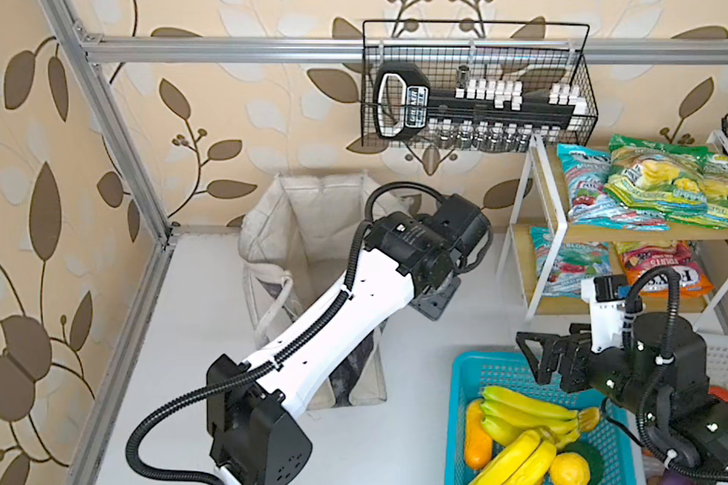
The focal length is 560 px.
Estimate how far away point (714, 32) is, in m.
0.926
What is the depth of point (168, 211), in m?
1.244
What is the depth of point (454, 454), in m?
0.860
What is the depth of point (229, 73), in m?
0.988
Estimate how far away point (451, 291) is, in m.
0.753
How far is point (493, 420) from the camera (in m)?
0.869
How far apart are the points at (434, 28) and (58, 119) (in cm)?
63.5
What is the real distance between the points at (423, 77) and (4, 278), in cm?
66.0
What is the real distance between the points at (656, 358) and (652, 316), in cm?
6.5
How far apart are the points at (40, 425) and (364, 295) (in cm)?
63.2
